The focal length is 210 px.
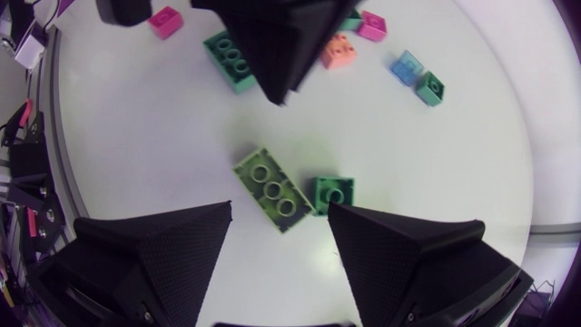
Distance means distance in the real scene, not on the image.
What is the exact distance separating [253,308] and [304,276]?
58 mm

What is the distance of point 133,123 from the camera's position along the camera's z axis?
0.546 feet

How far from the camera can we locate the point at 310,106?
18.7cm

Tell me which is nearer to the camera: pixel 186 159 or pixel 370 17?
pixel 186 159

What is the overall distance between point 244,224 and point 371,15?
271 mm

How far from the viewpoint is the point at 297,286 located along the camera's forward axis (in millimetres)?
158

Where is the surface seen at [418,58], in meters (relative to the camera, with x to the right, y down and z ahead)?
(0.186, -0.130, 0.219)

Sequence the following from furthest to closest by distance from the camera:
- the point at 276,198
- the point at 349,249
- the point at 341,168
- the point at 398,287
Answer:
the point at 341,168
the point at 276,198
the point at 349,249
the point at 398,287

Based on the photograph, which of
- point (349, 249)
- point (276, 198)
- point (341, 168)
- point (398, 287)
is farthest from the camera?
point (341, 168)

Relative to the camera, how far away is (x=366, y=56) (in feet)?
0.68

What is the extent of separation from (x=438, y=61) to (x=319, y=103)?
0.23 m

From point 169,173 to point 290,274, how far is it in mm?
139

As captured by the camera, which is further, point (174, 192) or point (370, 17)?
point (370, 17)

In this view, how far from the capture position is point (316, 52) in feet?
0.36

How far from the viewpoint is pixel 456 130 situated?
0.21 metres

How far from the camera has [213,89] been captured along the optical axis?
18.0cm

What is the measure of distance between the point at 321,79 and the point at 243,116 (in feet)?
0.28

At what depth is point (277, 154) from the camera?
0.578ft

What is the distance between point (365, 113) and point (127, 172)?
241 millimetres

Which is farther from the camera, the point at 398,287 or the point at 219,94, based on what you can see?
the point at 219,94

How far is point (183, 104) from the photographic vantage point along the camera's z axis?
17.5 cm

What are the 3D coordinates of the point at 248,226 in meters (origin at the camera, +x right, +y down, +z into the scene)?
(-0.029, 0.061, 0.163)

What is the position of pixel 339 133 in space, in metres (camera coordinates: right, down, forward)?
(0.052, -0.018, 0.186)
